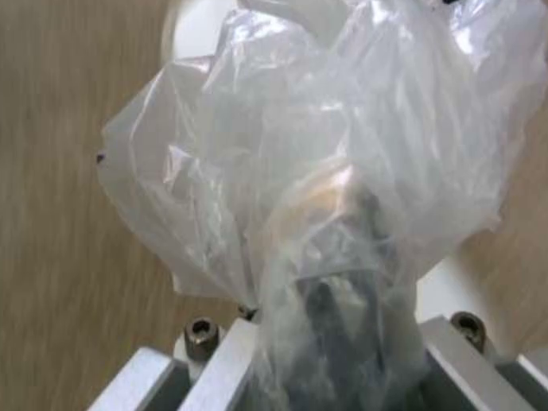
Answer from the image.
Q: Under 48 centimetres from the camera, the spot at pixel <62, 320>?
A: yes
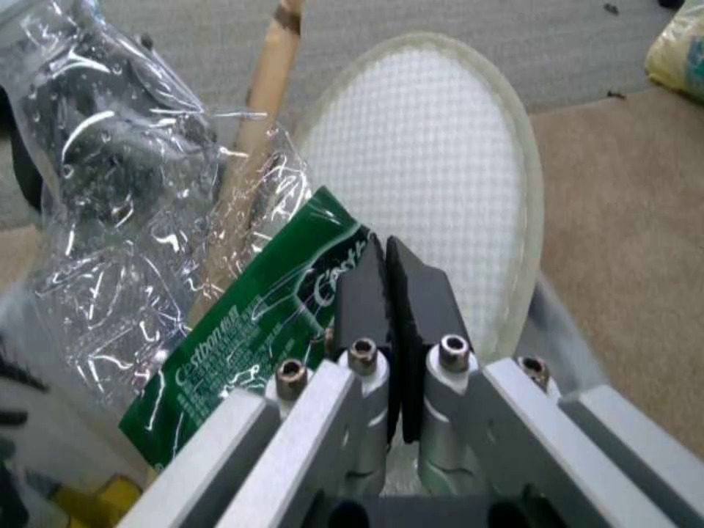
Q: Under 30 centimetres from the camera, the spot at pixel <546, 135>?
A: no
